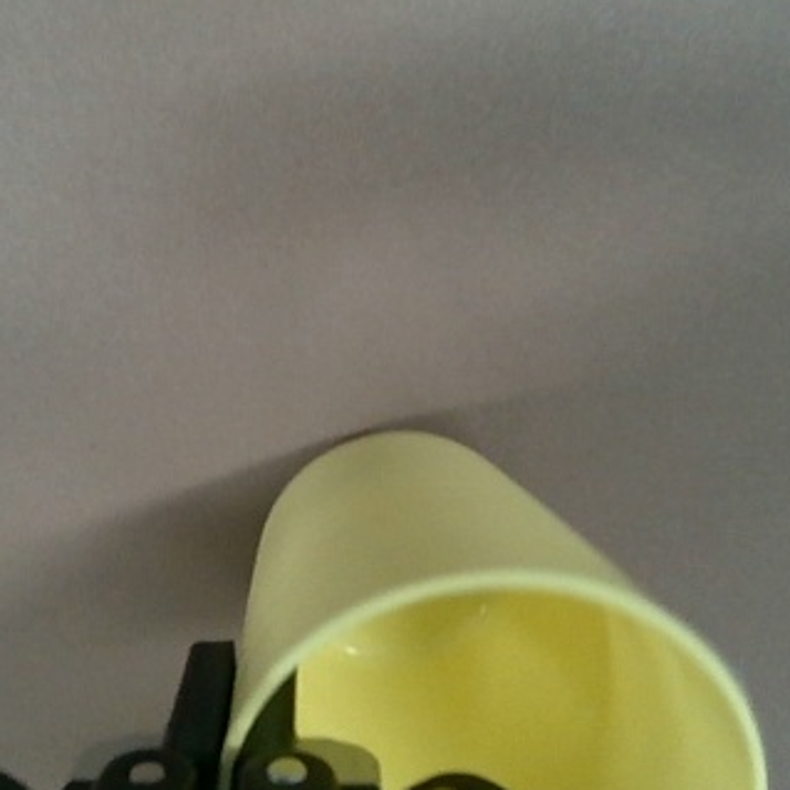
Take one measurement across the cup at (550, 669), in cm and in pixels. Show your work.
True size ≈ 7.4 cm
Edge pixels: (247, 621), (746, 700)
Apparent size = √((746 - 247)² + (700 - 621)²) = 505 px
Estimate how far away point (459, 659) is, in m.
0.20
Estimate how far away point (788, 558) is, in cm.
21.6
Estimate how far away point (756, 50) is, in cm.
18.6
